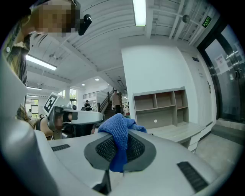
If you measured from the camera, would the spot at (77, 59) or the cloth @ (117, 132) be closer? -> The cloth @ (117, 132) is the nearer one.
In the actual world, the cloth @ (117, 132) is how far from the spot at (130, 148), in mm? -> Just about 38 millimetres.
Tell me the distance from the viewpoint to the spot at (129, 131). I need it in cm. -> Roughly 8.8 centimetres.
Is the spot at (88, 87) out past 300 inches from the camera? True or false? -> false
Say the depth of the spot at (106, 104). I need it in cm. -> Its depth is about 489.0 centimetres.
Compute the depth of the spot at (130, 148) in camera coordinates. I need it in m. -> Around 0.078 metres.
